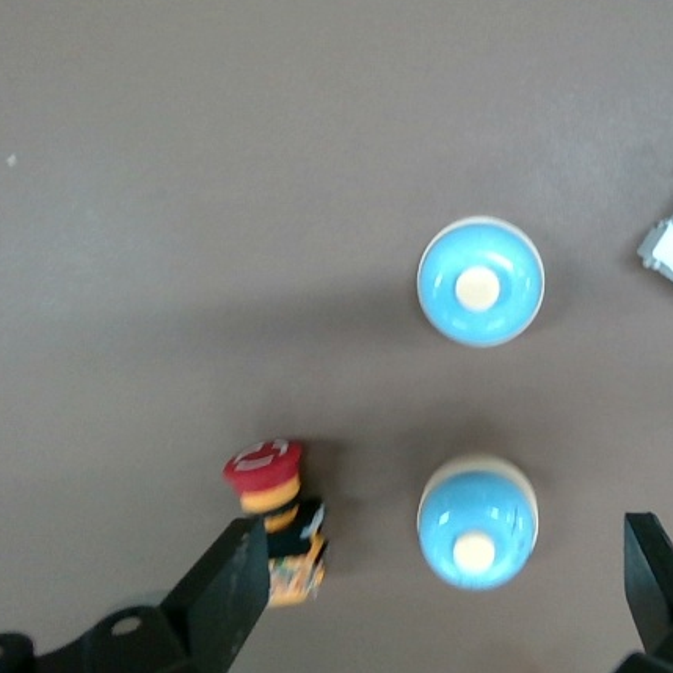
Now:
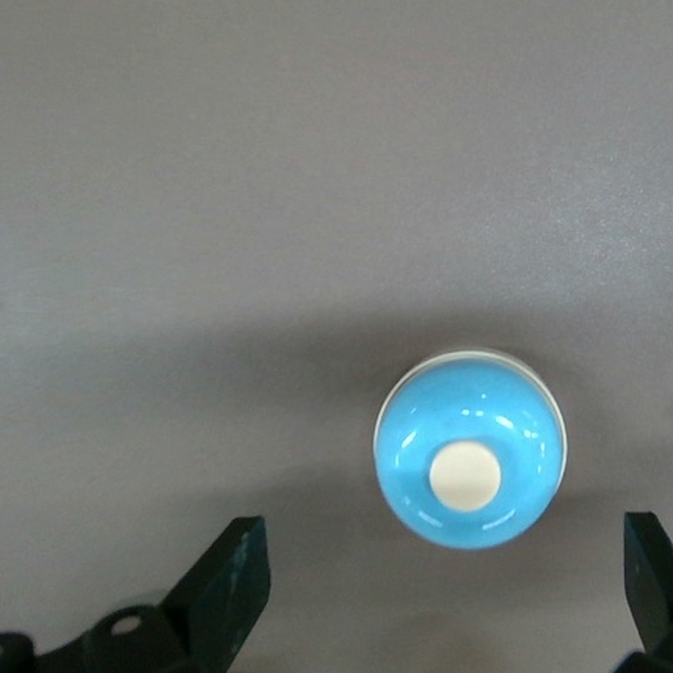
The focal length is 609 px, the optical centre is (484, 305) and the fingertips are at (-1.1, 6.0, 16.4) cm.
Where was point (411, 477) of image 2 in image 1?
[444, 292]
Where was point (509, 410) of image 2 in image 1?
[505, 250]
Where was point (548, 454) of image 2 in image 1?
[531, 278]
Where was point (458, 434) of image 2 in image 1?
[473, 264]
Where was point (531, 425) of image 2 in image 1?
[519, 260]
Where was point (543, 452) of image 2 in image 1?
[528, 277]
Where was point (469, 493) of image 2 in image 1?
[480, 298]
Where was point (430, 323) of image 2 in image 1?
[454, 204]
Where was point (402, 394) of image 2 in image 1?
[436, 246]
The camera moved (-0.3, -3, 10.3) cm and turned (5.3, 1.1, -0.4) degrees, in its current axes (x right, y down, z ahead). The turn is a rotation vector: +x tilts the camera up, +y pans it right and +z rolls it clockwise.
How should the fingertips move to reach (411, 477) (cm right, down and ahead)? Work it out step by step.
Match in image 1: (444, 292)
Lens distortion: small
With the camera's turn undone = (444, 292) rotated by (-5.3, -1.1, 0.4) degrees = (432, 348)
Disparity in y = 348 - 477 = -129 px
Pixels from centre = 348 - 305 = 43 px
Depth = (focal length × move down - pixels from centre × move ahead) / disparity = (609 × (-3) - 43 × 10.3) / (-129) = (-1827 - 442.9) / (-129) = -2269.9 / (-129) = 17.6 cm
Right of the camera = (x - centre x) × depth / focal length = (411 - 484) × 17.6 / 609 = -2.1 cm
Down from the camera = (y - centre y) × depth / focal length = (477 - 305) × 17.6 / 609 = 5.0 cm
Offset = (right, down, depth) - fingertips = (-2.1, 5.0, 17.6) - (-1.1, 6.0, 16.4) = (-1.0, -1.0, 1.2) cm
If I closed now, would that point be between the fingertips? maybe
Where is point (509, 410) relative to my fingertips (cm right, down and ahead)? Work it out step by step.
Match in image 1: (505, 250)
Lens distortion: small
With the camera's turn undone = (505, 250) rotated by (-5.3, -1.1, 0.4) degrees = (493, 307)
Disparity in y = 307 - 410 = -103 px
Pixels from centre = 307 - 305 = 2 px
Depth = (focal length × move down - pixels from centre × move ahead) / disparity = (609 × (-3) - 2 × 10.3) / (-103) = (-1827 - 20.6) / (-103) = -1847.6 / (-103) = 17.9 cm
Right of the camera = (x - centre x) × depth / focal length = (509 - 484) × 17.9 / 609 = 0.7 cm
Down from the camera = (y - centre y) × depth / focal length = (410 - 305) × 17.9 / 609 = 3.1 cm
Offset = (right, down, depth) - fingertips = (0.7, 3.1, 17.9) - (-1.1, 6.0, 16.4) = (1.8, -2.9, 1.5) cm
If I closed now, would that point be between the fingertips? no
